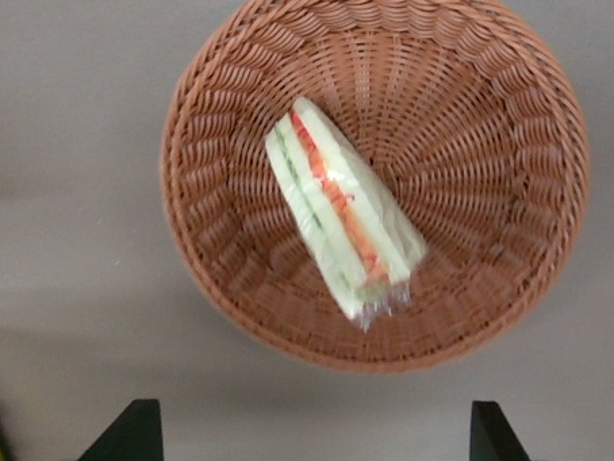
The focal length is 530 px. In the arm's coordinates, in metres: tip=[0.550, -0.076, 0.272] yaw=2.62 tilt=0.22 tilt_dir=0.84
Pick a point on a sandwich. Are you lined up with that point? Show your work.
Sandwich: at (342, 212)
Where the gripper would land: (349, 225)
Gap right in the picture ≈ -0.004 m
Gap up in the picture ≈ 0.005 m
Picture right, in the arm's axes = (cos(yaw), sin(yaw)) = (cos(2.62), sin(2.62)) = (-0.867, 0.498)
Picture up, in the arm's axes = (-sin(yaw), cos(yaw)) = (-0.498, -0.867)
Move = gap right × picture right + gap up × picture up = -0.004 × (-0.867, 0.498) + 0.005 × (-0.498, -0.867) = (0.001, -0.006) m
Target = tip + move = (0.550, -0.076) + (0.001, -0.006) = (0.551, -0.082) m
Length of the move = √(0.001² + (-0.006)²) = 0.006 m
Lined up (within 0.02 m)? 0.006 < 0.02, so yes
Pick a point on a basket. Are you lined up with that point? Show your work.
Basket: at (503, 111)
Where the gripper would land: (349, 225)
Gap right in the picture ≈ 0.108 m
Gap up in the picture ≈ 0.054 m
Picture right, in the arm's axes = (cos(yaw), sin(yaw)) = (cos(2.62), sin(2.62)) = (-0.867, 0.498)
Picture up, in the arm's axes = (-sin(yaw), cos(yaw)) = (-0.498, -0.867)
Move = gap right × picture right + gap up × picture up = 0.108 × (-0.867, 0.498) + 0.054 × (-0.498, -0.867) = (-0.121, 0.007) m
Target = tip + move = (0.550, -0.076) + (-0.121, 0.007) = (0.429, -0.069) m
Length of the move = √((-0.121)² + 0.007²) = 0.121 m
Lined up (within 0.02 m)? 0.121 ≥ 0.02, so no
